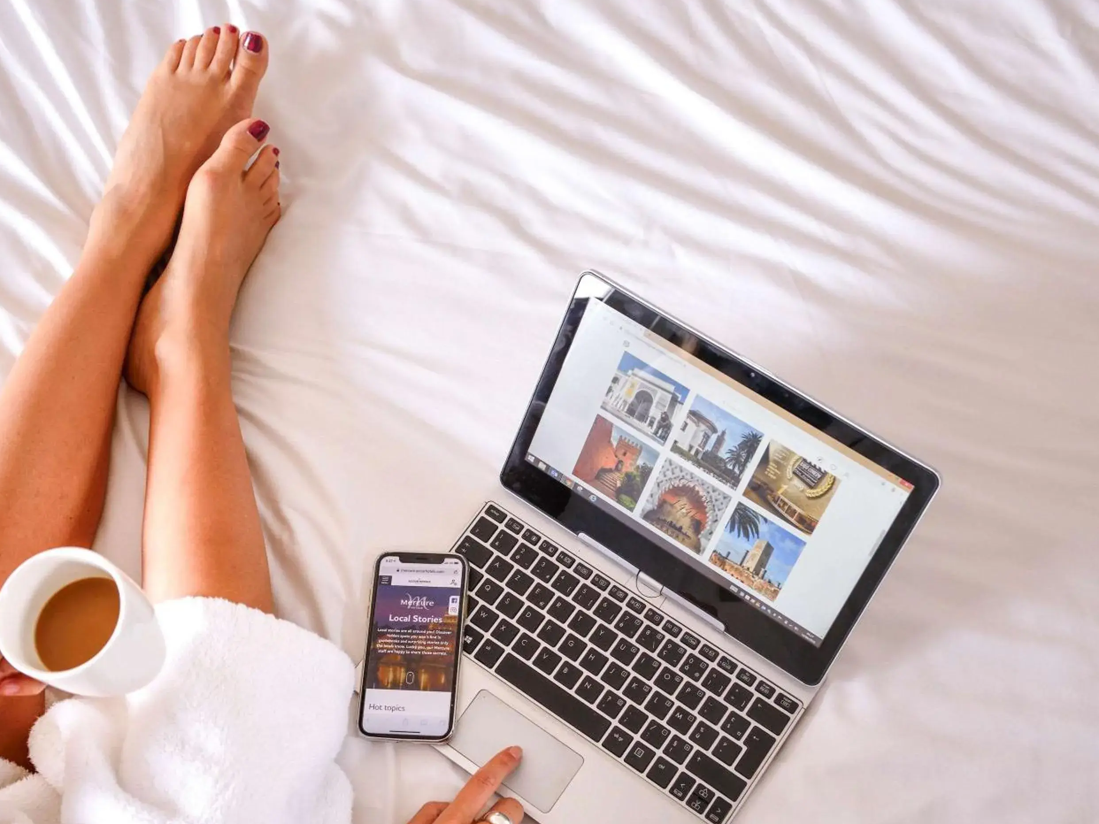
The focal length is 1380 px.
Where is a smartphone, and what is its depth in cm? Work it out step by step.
Location: (413, 646)
Opposite edges: (402, 737), (424, 553)
Span in pixels = √((424 − 402)² + (737 − 553)²) = 185 px
Real span ≈ 13.5 cm
Distance = focal length × real span ÷ span in pixels = 1380 × 13.5 ÷ 185 = 100.7 cm
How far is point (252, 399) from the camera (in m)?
1.098
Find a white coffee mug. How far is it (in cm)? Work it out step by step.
Location: (110, 661)
Opposite edges: (1, 592), (162, 664)
Span in pixels = √((162 − 1)² + (664 − 592)²) = 176 px
Real span ≈ 10.4 cm
Distance = focal length × real span ÷ span in pixels = 1380 × 10.4 ÷ 176 = 81.5 cm
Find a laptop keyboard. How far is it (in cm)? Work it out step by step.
Location: (617, 668)
Opposite edges: (455, 549), (758, 769)
Span in pixels = √((758 − 455)² + (769 − 549)²) = 374 px
Real span ≈ 27.0 cm
Distance = focal length × real span ÷ span in pixels = 1380 × 27.0 ÷ 374 = 99.6 cm
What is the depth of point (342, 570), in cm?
103.2
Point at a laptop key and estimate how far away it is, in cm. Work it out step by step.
Location: (553, 698)
Opposite edges: (499, 662), (604, 732)
Span in pixels = √((604 − 499)² + (732 − 662)²) = 126 px
Real span ≈ 9.1 cm
Distance = focal length × real span ÷ span in pixels = 1380 × 9.1 ÷ 126 = 99.7 cm
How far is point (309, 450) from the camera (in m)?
1.070
